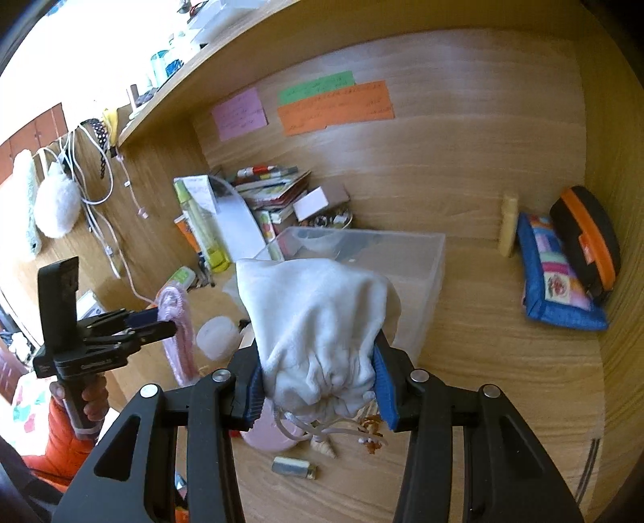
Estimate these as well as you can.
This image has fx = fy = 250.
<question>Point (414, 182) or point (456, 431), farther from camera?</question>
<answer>Point (414, 182).</answer>
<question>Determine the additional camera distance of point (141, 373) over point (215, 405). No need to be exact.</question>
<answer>Around 264 mm.</answer>
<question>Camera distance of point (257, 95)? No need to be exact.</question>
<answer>Around 379 mm.</answer>
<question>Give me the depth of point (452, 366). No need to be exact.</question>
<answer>Around 219 mm.</answer>
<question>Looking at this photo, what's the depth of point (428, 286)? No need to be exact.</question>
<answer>Around 220 mm.</answer>
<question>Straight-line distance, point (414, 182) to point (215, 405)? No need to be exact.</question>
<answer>Around 399 mm.</answer>
